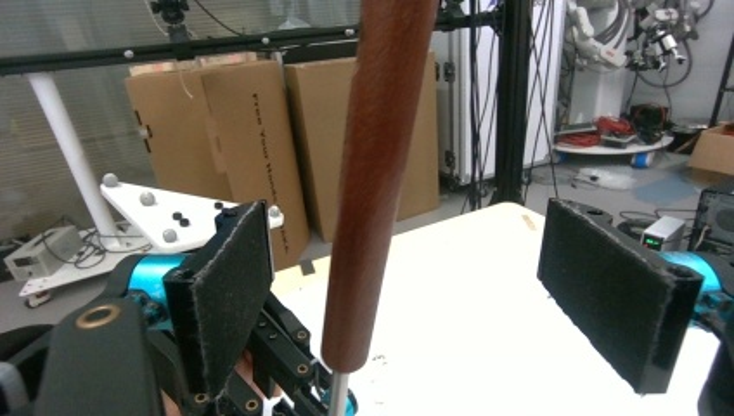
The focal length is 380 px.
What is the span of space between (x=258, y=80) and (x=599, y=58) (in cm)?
225.8

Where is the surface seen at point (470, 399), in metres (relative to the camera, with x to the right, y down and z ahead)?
(0.099, 0.185, 0.360)

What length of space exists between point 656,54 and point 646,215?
1.235m

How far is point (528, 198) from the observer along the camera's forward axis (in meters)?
2.324

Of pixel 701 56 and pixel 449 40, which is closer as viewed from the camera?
pixel 449 40

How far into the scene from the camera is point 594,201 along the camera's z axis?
2196 mm

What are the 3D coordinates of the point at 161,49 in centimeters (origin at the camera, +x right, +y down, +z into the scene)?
(-54.1, -41.7, 98.6)

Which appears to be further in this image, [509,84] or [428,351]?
[509,84]

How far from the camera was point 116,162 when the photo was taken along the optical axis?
242.2 cm

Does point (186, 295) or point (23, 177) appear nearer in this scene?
point (186, 295)

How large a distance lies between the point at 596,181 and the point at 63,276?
10.433 feet

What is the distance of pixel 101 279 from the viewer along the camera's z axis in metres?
1.996

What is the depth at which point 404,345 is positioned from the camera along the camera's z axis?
432 mm

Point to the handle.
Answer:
[381,172]

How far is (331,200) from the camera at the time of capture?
1.960 meters

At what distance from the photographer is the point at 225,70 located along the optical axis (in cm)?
129.9

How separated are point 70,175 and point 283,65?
159.9 centimetres

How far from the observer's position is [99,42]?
228.9 cm
